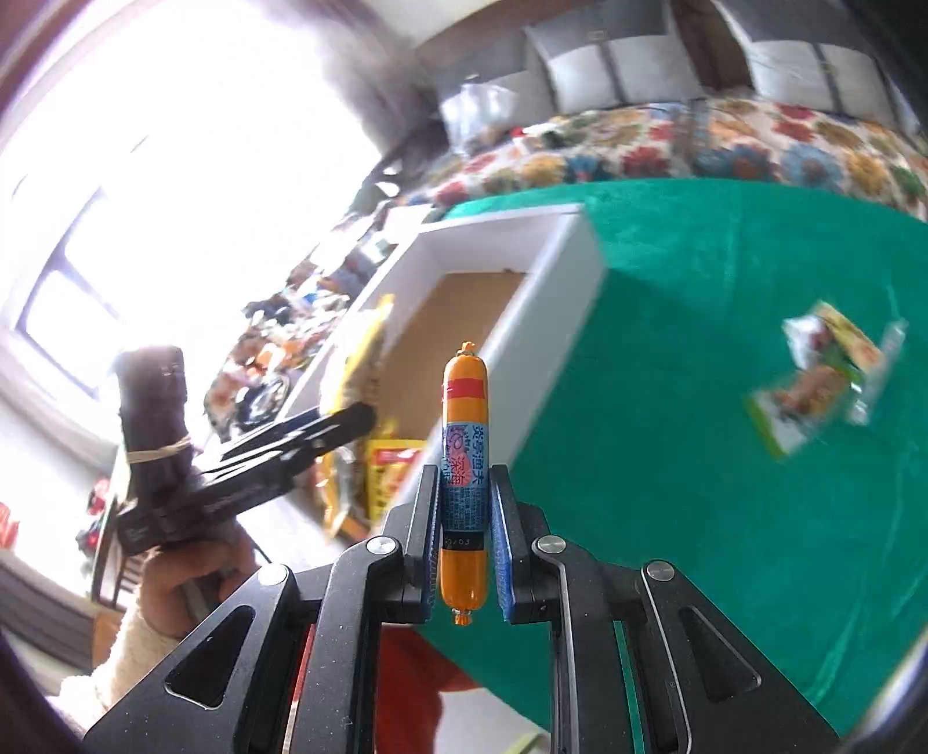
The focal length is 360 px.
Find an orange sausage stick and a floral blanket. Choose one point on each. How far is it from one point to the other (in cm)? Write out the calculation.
Orange sausage stick: pixel (465, 406), depth ~ 11.7 cm
Floral blanket: pixel (578, 153), depth ~ 79.1 cm
Difference in the image plane ~ 71.8 cm
Depth difference = 79.1 - 11.7 = 67.4 cm
Straight-line distance = sqrt(difference in the image plane**2 + depth difference**2) = sqrt(71.8**2 + 67.4**2) = 98.5 cm
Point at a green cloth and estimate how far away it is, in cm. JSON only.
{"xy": [642, 459], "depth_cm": 27.8}
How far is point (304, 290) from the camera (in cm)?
103.3
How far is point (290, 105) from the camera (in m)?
1.332
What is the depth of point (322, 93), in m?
1.276
